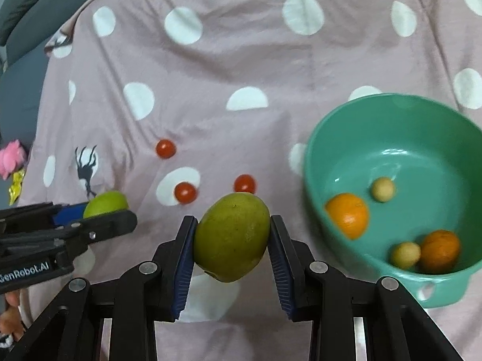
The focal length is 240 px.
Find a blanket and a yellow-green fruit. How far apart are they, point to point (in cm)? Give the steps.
Blanket: pixel (224, 47), depth ≈ 37.2 cm
Yellow-green fruit: pixel (233, 231), depth ≈ 9.9 cm
Difference across the image ≈ 21.5 cm
Depth difference = 37.2 - 9.9 = 27.3 cm
Total distance = √(difference across the image² + depth difference²) = √(21.5² + 27.3²) = 34.7 cm
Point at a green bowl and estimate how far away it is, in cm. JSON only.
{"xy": [371, 131], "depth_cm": 24.4}
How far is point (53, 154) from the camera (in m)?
0.43
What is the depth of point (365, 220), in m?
0.19
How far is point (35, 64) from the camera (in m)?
0.52
